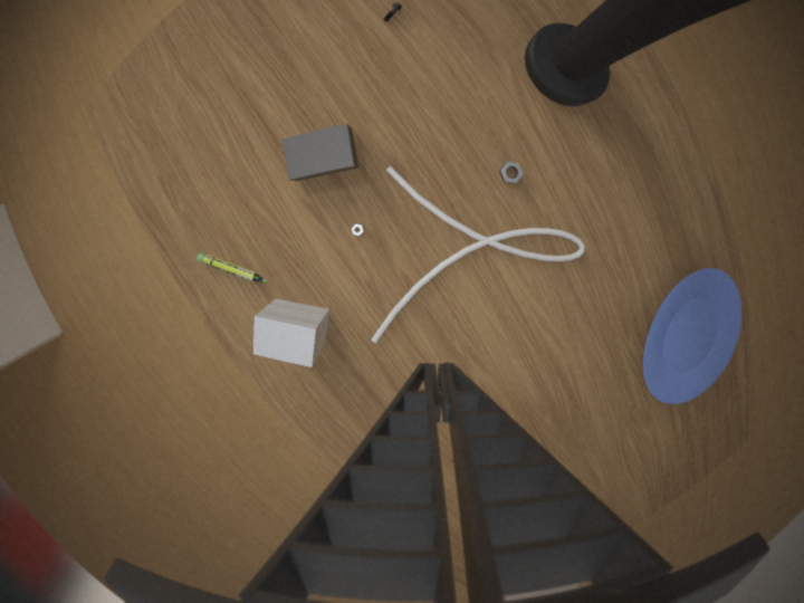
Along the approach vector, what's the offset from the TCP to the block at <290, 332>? 17.6 cm
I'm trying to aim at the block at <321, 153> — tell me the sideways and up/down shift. Left 8.8 cm, up 9.1 cm
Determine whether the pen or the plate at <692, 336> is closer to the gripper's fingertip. The pen
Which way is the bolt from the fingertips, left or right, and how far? Left 2.6 cm
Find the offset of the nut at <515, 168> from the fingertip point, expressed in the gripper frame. Right 9.1 cm, up 8.1 cm, forward 23.3 cm
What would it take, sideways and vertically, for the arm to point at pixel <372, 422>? Left 5.1 cm, down 20.5 cm
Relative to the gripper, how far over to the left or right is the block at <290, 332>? Left 11.6 cm
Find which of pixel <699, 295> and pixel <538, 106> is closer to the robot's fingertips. Pixel <538, 106>
